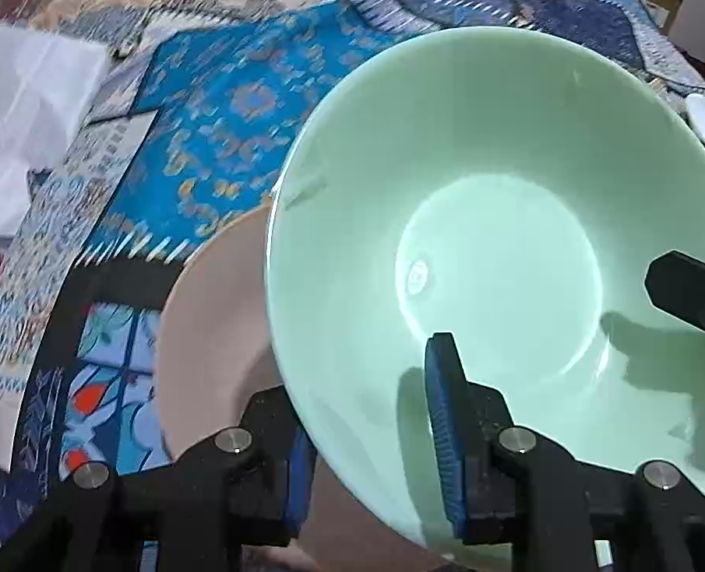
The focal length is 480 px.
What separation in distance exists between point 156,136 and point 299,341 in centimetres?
22.3

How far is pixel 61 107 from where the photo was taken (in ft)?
1.356

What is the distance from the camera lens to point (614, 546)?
6.6cm

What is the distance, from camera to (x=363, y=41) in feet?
1.157

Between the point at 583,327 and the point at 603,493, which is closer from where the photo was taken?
the point at 603,493

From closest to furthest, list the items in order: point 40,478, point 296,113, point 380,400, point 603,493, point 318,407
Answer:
point 603,493 → point 318,407 → point 380,400 → point 40,478 → point 296,113

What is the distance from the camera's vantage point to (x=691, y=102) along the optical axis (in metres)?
0.352

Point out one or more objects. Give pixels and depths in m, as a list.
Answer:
- quilted bed [237, 100]: 0.288 m
- green bowl [503, 270]: 0.152 m
- pink plate [214, 341]: 0.177 m

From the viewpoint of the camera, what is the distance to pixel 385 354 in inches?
5.26

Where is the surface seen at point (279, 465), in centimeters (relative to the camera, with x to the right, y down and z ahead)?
(-1.3, 3.2, 8.1)

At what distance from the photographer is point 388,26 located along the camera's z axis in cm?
37.2

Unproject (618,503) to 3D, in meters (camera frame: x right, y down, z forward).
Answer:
(0.043, 0.038, 0.065)

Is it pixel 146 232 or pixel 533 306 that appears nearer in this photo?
pixel 533 306

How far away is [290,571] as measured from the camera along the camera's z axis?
0.173 m

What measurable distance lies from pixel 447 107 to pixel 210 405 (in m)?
0.131

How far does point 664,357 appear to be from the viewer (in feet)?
0.442

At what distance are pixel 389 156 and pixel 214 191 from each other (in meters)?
0.146

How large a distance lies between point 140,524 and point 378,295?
0.092 meters
